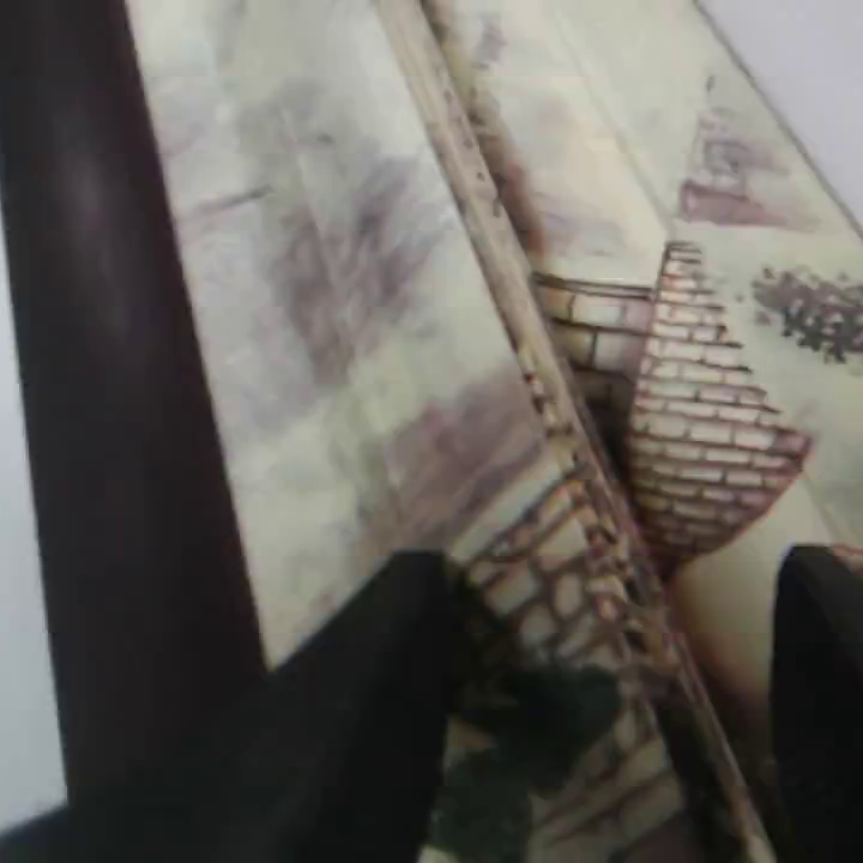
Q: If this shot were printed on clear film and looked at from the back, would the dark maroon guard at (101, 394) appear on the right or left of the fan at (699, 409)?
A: right
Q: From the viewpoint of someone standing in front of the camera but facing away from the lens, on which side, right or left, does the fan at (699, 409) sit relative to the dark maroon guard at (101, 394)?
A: right
